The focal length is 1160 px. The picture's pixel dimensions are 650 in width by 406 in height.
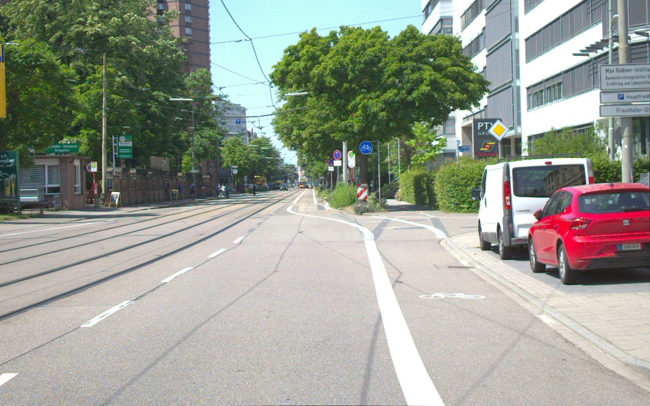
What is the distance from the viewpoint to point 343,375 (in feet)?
30.9

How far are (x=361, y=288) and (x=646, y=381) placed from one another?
27.9 feet

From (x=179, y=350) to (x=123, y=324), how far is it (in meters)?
1.96

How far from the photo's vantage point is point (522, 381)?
901 cm

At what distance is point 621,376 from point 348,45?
47146 mm

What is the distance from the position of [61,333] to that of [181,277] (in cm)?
726

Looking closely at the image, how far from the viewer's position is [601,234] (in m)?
16.5

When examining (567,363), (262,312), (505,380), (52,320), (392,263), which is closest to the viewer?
(505,380)

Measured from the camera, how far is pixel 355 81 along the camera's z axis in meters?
54.3

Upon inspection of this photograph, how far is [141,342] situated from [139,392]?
2.65 m

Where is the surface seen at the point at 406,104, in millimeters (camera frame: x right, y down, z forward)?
(3825, -4329, 53202)

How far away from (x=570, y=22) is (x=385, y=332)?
55.0m

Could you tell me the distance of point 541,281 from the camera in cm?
1819

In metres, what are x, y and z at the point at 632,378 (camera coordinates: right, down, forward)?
(2.49, 1.44, 9.32)

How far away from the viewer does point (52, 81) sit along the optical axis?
63.7 meters

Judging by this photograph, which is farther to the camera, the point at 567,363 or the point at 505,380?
the point at 567,363

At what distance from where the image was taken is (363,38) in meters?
56.5

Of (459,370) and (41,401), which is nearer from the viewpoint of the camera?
(41,401)

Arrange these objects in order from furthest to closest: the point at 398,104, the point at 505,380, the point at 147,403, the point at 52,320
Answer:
1. the point at 398,104
2. the point at 52,320
3. the point at 505,380
4. the point at 147,403

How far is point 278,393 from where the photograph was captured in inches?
336

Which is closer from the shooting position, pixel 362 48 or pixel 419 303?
pixel 419 303

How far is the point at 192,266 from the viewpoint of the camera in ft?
70.8

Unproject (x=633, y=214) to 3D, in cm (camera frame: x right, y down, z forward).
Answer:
(443, 22, 1654)
